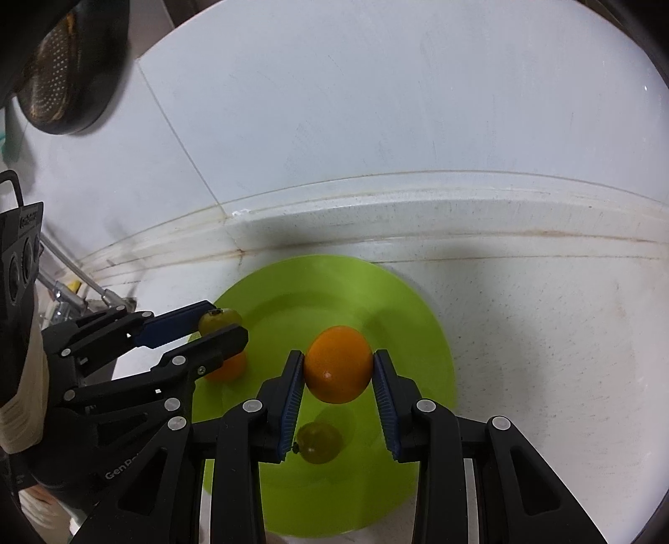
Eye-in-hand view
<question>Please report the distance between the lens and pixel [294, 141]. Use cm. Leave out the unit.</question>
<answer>17.8</answer>
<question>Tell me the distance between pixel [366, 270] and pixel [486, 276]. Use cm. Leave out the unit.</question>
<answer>10.3</answer>
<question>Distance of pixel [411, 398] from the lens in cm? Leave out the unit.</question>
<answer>8.1</answer>
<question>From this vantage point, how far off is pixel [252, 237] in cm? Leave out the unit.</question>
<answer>25.8</answer>
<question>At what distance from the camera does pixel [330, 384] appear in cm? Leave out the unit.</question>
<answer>10.0</answer>
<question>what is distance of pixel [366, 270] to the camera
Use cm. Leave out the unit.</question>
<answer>19.7</answer>
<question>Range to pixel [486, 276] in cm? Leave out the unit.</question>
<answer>19.1</answer>
